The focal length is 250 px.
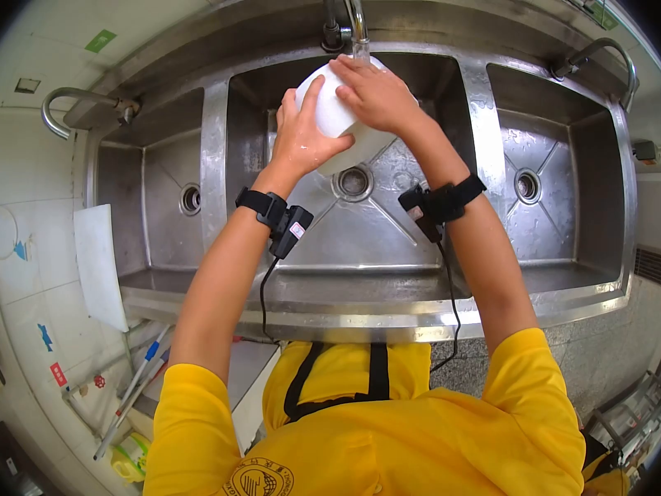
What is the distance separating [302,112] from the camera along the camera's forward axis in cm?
27.5

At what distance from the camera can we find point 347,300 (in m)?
0.49

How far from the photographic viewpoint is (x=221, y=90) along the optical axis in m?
0.44

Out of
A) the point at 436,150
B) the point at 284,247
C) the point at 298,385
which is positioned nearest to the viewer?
the point at 436,150

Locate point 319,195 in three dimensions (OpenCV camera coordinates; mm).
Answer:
(-30, -146, 692)

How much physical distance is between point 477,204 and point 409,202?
86 millimetres

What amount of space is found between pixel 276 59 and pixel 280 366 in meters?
0.66

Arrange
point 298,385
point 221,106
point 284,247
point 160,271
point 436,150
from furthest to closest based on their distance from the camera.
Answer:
point 160,271 > point 221,106 > point 298,385 > point 284,247 > point 436,150

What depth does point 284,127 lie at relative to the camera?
0.29 meters

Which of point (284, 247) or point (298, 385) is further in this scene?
point (298, 385)

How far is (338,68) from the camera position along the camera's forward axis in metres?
0.27

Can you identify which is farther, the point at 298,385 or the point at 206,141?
the point at 206,141

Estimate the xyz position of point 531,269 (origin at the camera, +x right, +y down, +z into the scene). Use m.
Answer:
(0.593, 0.060, 0.574)

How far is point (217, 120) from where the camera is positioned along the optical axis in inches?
17.81

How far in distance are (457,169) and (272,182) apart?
19.8cm

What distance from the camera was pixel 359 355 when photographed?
42.9cm

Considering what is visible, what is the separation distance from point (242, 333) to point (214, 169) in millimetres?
352

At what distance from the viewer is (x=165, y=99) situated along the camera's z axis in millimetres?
482

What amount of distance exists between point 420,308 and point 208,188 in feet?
1.60

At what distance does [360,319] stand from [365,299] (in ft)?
0.15

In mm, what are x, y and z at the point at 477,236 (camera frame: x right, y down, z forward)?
(146, -12, 223)

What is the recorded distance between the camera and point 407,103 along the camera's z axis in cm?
23.8

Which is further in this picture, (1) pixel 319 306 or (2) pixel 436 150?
(1) pixel 319 306
